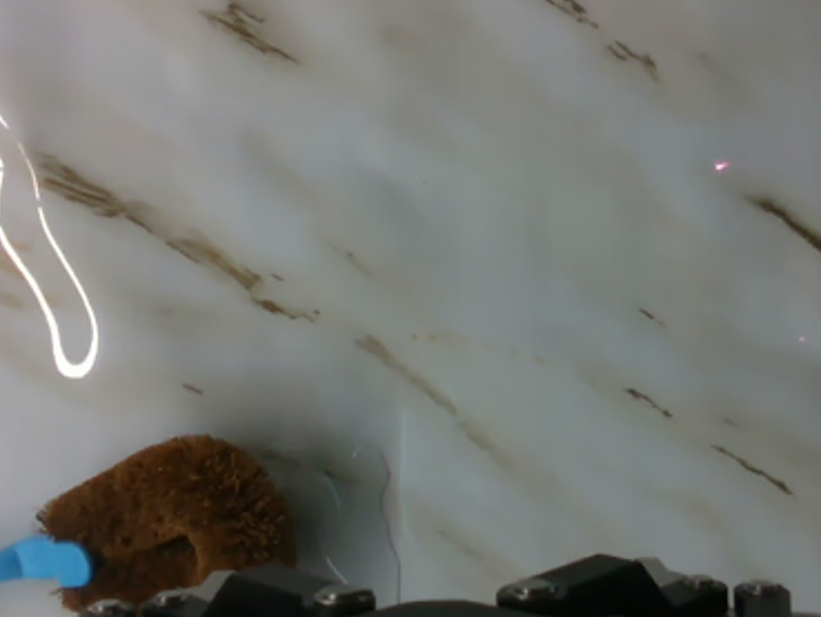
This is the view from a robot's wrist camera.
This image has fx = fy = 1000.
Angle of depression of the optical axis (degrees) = 88
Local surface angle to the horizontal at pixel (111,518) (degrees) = 13
